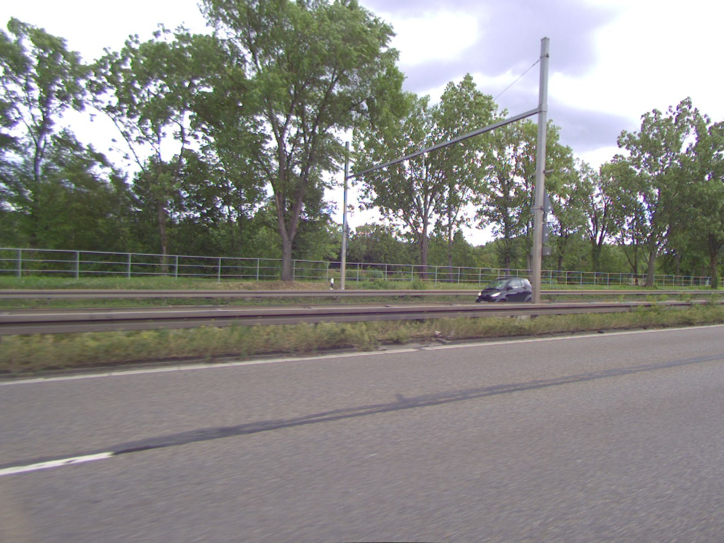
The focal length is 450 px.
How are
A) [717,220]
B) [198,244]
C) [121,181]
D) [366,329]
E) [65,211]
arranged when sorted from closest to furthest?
[366,329], [65,211], [121,181], [198,244], [717,220]

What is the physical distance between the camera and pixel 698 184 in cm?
3492

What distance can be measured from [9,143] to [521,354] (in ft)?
95.0

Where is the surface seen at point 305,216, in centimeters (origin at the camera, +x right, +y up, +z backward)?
(-374, 350, -3015)

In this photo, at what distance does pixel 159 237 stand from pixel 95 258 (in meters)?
3.70

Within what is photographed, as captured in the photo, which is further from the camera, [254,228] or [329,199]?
[329,199]

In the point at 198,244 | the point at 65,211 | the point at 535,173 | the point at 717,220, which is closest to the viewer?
the point at 535,173

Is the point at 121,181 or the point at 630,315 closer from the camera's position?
the point at 630,315

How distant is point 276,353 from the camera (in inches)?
324

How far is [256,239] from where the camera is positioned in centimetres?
2904

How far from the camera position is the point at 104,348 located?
24.2 feet

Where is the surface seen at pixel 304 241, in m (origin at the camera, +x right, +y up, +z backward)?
(-3.80, 1.91, -30.38)

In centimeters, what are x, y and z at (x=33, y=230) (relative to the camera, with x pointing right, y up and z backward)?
(-1733, 209, -2492)

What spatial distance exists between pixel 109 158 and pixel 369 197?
1657cm

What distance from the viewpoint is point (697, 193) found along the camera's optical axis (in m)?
35.7

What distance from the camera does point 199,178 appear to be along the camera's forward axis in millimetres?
30706

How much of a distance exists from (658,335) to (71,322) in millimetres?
12943

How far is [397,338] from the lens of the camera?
1016cm

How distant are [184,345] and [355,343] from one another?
10.4 ft

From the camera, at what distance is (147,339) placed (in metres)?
7.58

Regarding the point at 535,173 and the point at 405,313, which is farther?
the point at 535,173

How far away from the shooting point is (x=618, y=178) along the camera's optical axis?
40.4 meters

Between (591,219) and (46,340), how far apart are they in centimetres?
5152
